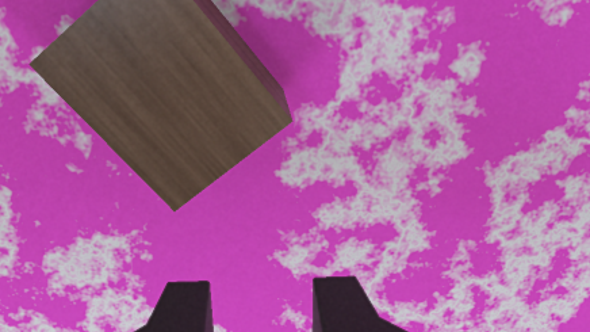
1. Checking: how far is the block at (165, 80) from my camera right now? Answer in a sentence.
The depth is 17.5 cm.
2. Which lies at a shorter distance from the camera: point (421, 300) or point (42, 94)? Answer in a sentence.
Point (42, 94) is nearer the lens.
3. What's the straight distance from point (477, 294) over to the block at (165, 80)? Answer in a sentence.
I get 17.2 cm.
